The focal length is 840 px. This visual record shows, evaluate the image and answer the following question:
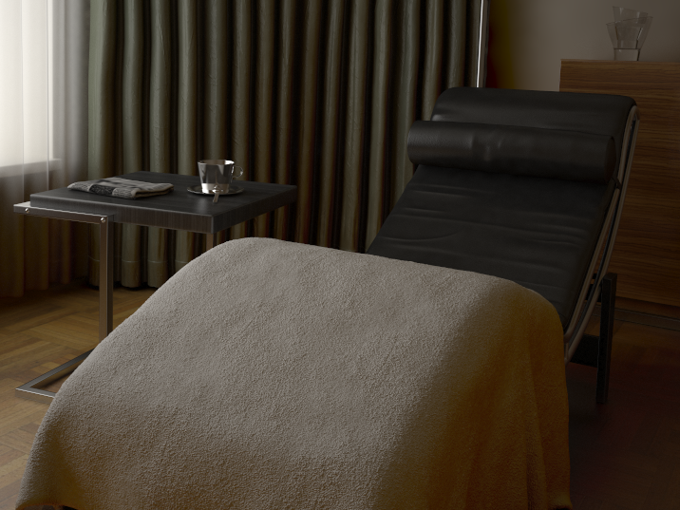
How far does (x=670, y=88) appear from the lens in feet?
9.06

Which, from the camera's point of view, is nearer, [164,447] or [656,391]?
[164,447]

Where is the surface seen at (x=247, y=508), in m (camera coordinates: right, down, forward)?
(-0.13, 0.34, 1.17)

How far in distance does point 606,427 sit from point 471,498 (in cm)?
89

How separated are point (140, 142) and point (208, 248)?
703 mm

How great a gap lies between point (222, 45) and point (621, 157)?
4.70 feet

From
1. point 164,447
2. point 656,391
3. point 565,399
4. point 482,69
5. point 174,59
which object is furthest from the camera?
point 174,59

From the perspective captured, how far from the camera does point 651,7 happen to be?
3.14 metres

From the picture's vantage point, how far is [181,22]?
289 centimetres

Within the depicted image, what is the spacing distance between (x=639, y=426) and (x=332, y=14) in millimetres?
1798

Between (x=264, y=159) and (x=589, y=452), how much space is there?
1.61 meters

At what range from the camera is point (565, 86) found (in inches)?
115

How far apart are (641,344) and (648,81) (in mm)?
861

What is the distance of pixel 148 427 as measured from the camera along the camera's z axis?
4.16ft

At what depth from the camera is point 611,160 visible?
219cm

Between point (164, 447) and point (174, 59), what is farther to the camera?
point (174, 59)

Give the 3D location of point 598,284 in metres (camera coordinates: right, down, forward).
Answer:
(0.67, 0.07, 2.22)

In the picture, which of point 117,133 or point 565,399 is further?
point 117,133

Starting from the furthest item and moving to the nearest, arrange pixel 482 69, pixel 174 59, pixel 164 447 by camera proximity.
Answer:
pixel 174 59
pixel 482 69
pixel 164 447

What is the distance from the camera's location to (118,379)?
1.34 metres

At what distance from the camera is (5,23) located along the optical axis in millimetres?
2614

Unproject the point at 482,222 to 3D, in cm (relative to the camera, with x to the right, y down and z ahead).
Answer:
(38, -9, 226)

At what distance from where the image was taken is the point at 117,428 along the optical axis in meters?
1.29
